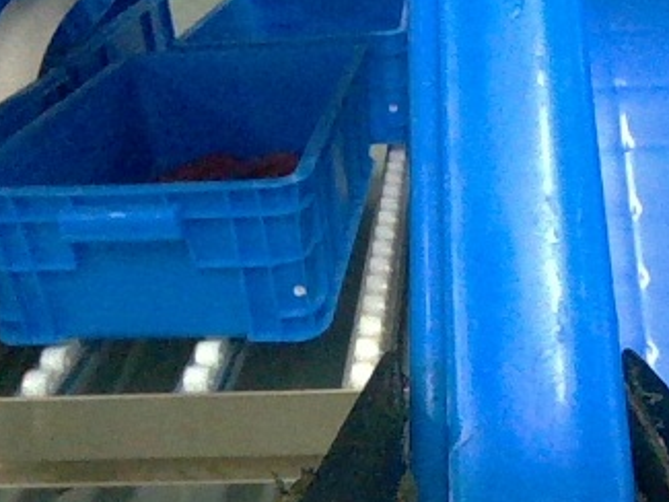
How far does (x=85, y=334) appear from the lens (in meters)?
0.81

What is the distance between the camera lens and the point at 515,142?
0.08 m

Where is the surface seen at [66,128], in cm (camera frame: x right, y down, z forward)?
(-28.6, -13.4, 93.5)

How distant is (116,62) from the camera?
1045 millimetres

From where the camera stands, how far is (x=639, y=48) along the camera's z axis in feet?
0.85

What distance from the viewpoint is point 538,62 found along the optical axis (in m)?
0.09

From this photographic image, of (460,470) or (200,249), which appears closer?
(460,470)

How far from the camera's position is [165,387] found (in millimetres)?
786

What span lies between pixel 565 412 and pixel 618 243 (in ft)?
0.59

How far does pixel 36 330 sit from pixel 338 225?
0.29 m

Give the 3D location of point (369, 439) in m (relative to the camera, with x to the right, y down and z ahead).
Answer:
(0.003, 0.017, 0.078)

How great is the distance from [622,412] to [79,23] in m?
1.09

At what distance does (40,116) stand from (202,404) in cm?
39.2

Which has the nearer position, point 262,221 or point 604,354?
point 604,354

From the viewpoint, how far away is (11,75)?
3.230 ft

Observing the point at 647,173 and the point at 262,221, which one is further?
the point at 262,221

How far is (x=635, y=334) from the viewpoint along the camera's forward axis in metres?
0.23

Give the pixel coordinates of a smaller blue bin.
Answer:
(161, 198)
